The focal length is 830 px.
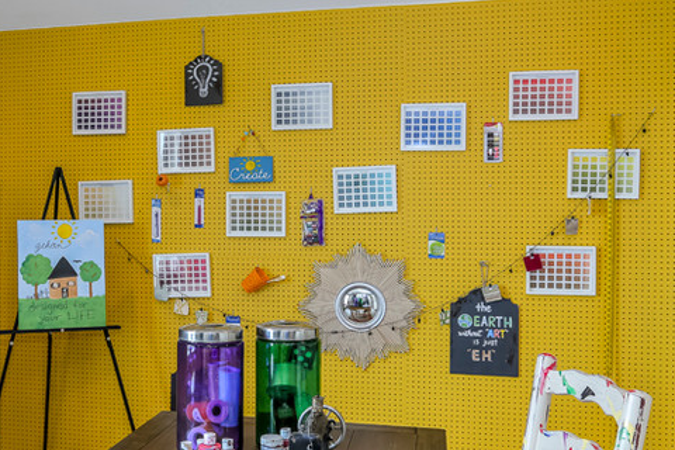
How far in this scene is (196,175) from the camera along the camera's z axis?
4.26 meters

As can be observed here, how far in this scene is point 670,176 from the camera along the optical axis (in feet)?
13.3

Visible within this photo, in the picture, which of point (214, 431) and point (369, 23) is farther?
point (369, 23)

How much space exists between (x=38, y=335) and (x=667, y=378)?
10.3 feet

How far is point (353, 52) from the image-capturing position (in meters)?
4.18

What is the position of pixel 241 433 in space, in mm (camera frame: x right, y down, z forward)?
(-261, 560, 2229)

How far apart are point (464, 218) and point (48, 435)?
2484 mm

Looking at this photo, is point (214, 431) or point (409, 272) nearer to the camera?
point (214, 431)

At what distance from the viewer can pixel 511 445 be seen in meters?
4.14

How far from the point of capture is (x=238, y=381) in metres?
2.16

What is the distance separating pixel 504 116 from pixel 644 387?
1.42m

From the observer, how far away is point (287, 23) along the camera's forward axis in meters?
4.20

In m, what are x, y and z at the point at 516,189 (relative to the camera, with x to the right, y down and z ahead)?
(0.84, -0.17, 4.11)

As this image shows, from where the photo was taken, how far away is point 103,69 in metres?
4.31

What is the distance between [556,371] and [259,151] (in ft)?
7.68

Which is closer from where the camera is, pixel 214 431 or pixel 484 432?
pixel 214 431

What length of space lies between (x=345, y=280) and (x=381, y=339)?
0.34 meters

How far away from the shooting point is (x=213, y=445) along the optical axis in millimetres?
1879

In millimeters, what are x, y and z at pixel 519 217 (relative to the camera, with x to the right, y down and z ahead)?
(849, -38, 4114)

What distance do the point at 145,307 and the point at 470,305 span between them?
5.40 ft

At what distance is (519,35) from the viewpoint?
409cm
